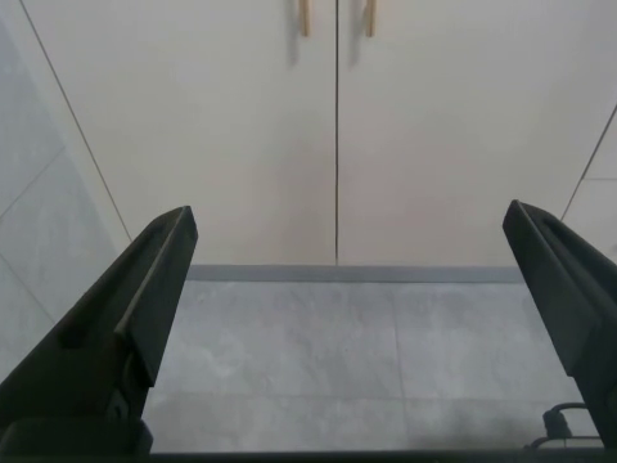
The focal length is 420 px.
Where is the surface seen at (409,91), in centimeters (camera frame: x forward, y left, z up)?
(61.3, -14.8, 20.6)

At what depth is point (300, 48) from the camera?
575 millimetres

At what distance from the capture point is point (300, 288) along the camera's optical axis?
100.1cm

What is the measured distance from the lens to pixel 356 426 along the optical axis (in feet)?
2.492

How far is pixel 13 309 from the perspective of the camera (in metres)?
0.584

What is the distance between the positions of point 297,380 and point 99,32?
2.206 ft

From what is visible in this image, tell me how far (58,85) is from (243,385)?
0.607 m

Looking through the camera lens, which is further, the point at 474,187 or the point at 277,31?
the point at 474,187

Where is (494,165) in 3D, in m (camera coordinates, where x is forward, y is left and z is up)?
(0.695, -0.313, 0.112)

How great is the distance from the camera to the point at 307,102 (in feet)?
2.070

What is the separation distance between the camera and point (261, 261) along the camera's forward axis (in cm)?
88.2

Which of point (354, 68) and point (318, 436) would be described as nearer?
point (354, 68)

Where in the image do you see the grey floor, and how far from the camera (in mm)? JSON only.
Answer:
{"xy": [323, 347], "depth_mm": 882}

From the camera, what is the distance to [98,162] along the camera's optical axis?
2.352ft

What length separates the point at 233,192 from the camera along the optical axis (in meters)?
0.756

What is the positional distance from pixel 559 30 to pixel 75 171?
77.0cm

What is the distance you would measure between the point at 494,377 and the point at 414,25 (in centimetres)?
66.1

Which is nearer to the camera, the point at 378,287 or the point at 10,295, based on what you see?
the point at 10,295

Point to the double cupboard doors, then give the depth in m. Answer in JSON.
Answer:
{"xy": [220, 130], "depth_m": 0.669}
